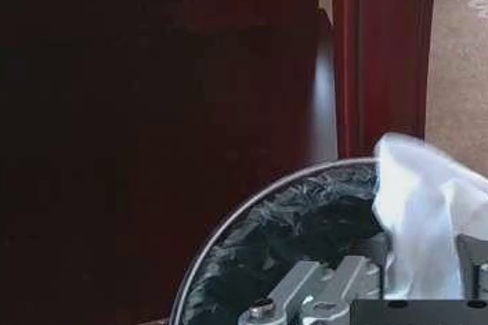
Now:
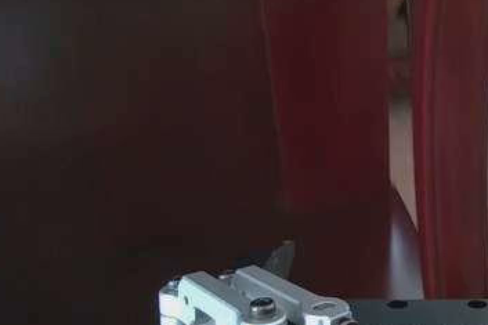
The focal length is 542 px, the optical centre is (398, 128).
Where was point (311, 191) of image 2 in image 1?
[218, 4]
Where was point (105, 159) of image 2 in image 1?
out of view
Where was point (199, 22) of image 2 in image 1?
out of view
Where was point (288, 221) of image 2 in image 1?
[188, 39]
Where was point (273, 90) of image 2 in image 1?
out of view
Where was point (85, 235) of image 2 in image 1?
out of view
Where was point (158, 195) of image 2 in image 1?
out of view
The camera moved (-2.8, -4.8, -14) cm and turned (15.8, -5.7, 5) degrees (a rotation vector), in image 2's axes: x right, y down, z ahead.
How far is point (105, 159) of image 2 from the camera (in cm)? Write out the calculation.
Same point in image 1: out of view, so can't triangulate
Estimated depth ≈ 75.2 cm
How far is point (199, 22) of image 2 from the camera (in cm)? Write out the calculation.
Same point in image 1: out of view, so can't triangulate
Estimated depth ≈ 73.1 cm
